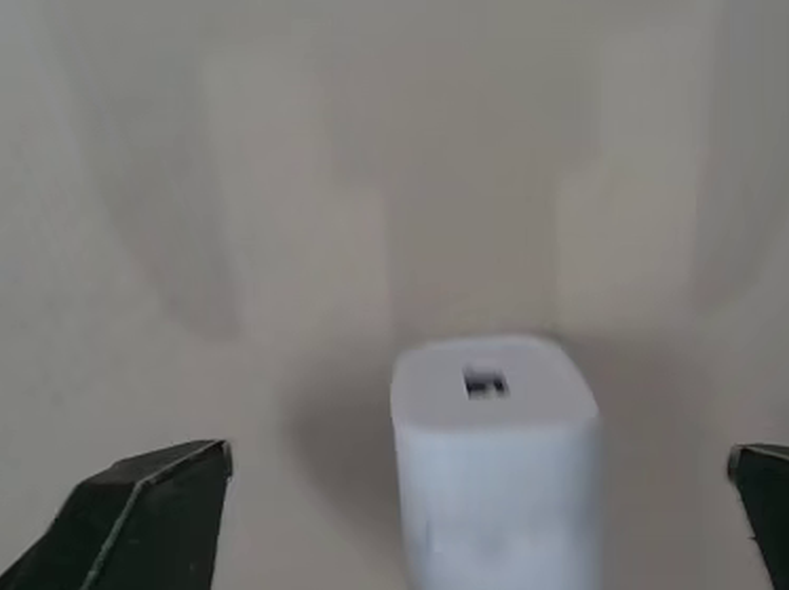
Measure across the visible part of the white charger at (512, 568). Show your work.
Real size ≈ 2.2 cm
Endpoints: (408, 578), (599, 560)
Apparent size = √((599 - 408)² + (578 - 560)²) = 192 px
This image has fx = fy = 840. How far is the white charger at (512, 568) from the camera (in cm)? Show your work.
Distance from the camera = focal length · real size / apparent size = 840 · 2.2 / 192 = 9.6 cm
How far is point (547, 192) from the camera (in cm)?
11.5
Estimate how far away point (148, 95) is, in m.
0.109
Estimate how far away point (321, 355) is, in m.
0.121
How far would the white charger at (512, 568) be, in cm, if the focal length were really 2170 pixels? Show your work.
Distance from the camera = focal length · real size / apparent size = 2170 · 2.2 / 192 = 24.9 cm
